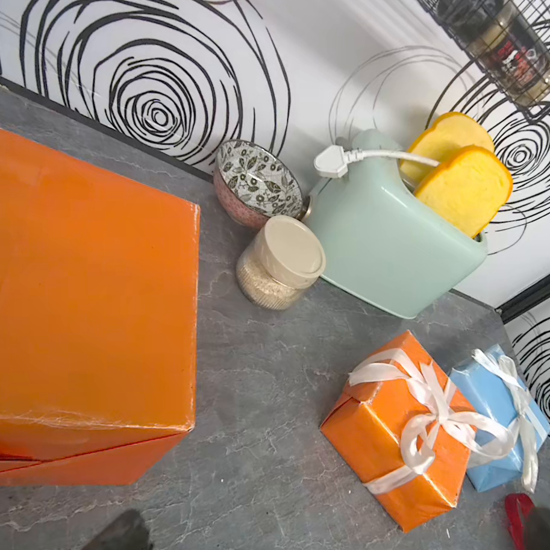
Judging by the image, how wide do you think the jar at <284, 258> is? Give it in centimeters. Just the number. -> 9.9
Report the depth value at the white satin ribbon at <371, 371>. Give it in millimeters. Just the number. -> 414
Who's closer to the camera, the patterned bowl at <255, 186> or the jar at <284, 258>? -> jar
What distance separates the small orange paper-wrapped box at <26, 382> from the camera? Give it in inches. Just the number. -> 7.8
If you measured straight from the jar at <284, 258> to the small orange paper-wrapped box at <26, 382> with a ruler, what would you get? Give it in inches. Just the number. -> 9.9
